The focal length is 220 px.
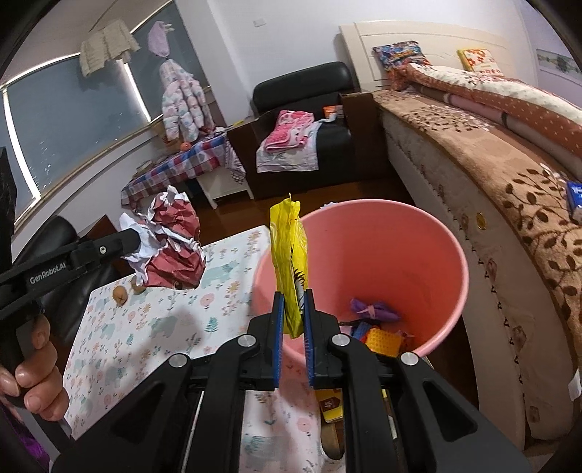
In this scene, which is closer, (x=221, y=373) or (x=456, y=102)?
(x=221, y=373)

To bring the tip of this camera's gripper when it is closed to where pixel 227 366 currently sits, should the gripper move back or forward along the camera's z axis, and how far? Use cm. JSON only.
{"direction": "back", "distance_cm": 6.9}

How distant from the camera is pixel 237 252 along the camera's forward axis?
0.345 meters

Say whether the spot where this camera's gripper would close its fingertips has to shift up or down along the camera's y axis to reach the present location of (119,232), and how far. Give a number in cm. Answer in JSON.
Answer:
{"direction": "up", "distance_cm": 4.2}

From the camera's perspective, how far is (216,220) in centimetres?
158.8

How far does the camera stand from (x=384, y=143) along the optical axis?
1.145 m

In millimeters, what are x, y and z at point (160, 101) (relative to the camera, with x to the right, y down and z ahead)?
(-1452, -1521, 1806)

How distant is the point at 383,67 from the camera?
1.233 metres

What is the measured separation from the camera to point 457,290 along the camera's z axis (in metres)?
0.159

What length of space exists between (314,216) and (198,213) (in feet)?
5.732

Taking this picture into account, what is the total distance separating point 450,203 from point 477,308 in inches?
11.53

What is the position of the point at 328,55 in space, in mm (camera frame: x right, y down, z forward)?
(299, -1521, 1365)

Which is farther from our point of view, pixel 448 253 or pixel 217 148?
pixel 217 148

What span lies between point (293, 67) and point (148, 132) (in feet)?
5.681

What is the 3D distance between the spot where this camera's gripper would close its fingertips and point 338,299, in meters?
0.284

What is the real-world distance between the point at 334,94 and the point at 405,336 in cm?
165.1

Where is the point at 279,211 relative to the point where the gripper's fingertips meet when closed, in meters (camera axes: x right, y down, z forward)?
(-0.010, -0.055, 0.020)

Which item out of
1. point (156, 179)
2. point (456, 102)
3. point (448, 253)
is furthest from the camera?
point (156, 179)

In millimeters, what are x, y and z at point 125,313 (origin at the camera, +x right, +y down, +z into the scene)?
(-318, 141, 322)

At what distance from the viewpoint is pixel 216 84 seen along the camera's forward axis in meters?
1.545

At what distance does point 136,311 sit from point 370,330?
0.399 meters

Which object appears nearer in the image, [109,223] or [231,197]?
[109,223]

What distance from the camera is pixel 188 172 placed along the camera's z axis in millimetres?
1479

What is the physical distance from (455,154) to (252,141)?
3.772ft

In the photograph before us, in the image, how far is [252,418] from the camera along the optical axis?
0.149 metres

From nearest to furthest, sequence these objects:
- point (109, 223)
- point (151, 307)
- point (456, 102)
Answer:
point (151, 307), point (456, 102), point (109, 223)

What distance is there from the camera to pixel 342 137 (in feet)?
3.830
